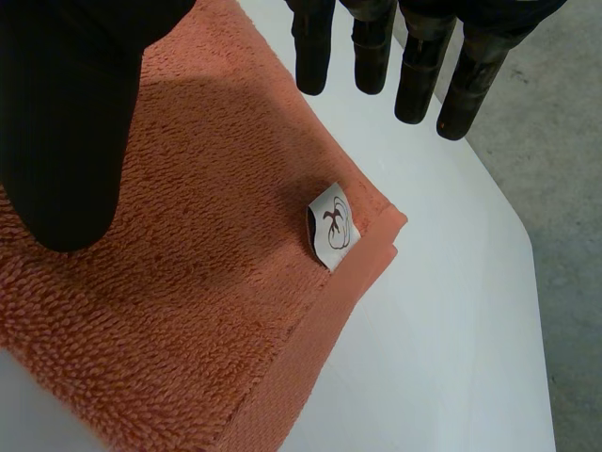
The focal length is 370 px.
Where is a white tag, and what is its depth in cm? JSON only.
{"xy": [333, 231], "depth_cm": 18.2}
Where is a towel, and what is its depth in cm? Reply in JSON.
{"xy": [184, 334], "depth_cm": 10.9}
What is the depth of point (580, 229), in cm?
59.0
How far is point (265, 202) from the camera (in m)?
0.17
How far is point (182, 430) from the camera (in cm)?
9.4
